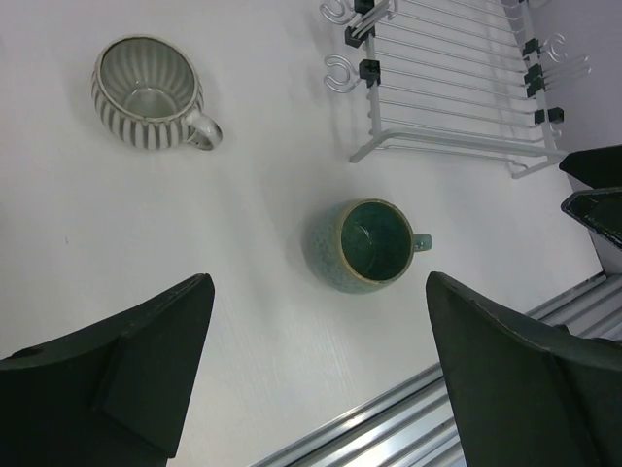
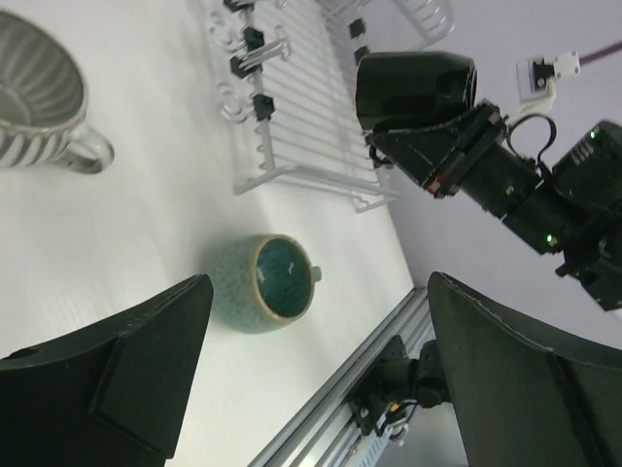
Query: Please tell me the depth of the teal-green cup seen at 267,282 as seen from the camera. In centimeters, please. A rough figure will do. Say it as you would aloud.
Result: Forty-four centimetres.
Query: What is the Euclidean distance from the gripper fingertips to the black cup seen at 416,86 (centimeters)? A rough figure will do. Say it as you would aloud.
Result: Twenty-eight centimetres.
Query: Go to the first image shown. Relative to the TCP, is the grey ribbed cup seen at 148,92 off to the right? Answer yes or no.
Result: No.
